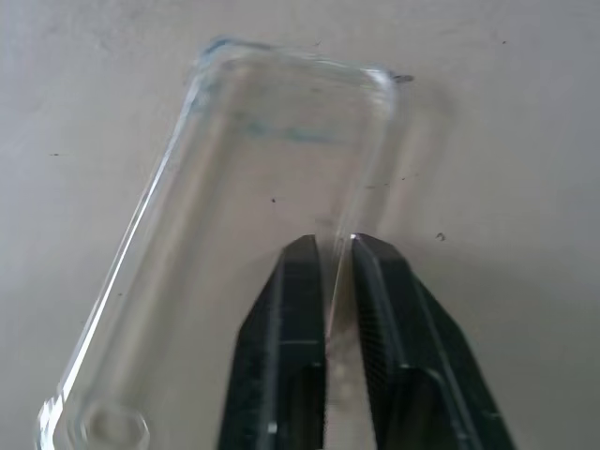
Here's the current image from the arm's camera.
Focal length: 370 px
Give the pixel coordinates of the case. Answer: (271, 149)
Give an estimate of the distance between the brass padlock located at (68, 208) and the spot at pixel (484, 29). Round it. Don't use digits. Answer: Not visible.
What's the z-distance of the spot at pixel (142, 115) from the camera? Round it. Don't use digits. Answer: Five inches.
